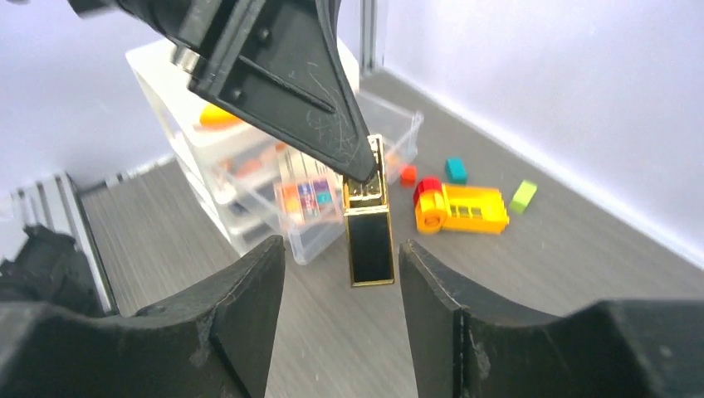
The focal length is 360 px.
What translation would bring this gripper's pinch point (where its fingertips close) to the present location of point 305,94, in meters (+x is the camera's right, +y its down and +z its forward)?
(-0.016, -0.068, 0.016)

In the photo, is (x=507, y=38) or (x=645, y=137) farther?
(x=507, y=38)

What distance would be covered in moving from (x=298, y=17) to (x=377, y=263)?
4.70 inches

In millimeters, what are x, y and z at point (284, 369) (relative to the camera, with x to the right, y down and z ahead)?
(-78, 205, 441)

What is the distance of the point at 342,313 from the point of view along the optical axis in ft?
1.600

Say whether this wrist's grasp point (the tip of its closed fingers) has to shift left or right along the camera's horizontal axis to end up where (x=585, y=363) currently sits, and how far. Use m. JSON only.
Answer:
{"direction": "right", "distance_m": 0.029}

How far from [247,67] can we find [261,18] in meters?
0.021

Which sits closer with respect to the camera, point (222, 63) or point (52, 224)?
point (222, 63)

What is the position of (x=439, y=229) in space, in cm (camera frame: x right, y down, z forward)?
(14.6, 4.1, 57.2)

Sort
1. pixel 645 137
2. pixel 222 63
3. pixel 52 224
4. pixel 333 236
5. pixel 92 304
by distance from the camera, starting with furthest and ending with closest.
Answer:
pixel 52 224 → pixel 645 137 → pixel 92 304 → pixel 333 236 → pixel 222 63

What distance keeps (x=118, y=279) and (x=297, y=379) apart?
0.313 meters

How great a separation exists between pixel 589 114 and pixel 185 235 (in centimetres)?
68.5

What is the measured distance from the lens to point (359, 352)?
453 millimetres

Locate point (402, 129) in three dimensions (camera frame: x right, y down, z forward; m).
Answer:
(0.072, -0.098, 0.475)

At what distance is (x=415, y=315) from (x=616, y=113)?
607mm

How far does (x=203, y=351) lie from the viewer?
6.6 cm

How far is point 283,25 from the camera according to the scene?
0.162m

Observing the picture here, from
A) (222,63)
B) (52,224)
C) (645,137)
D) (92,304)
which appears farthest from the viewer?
(52,224)

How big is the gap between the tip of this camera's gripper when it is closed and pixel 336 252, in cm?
40.6

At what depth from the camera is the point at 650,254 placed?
0.536 m

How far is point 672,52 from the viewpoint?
46.2 cm

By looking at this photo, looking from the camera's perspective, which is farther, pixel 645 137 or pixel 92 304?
pixel 645 137

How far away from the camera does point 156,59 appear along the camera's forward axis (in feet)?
1.449

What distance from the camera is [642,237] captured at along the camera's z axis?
558 millimetres

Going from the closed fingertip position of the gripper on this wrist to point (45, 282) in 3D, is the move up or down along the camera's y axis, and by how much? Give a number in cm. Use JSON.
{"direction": "down", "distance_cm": 7.0}

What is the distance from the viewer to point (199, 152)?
1.245 ft

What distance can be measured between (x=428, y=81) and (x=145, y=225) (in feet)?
2.161
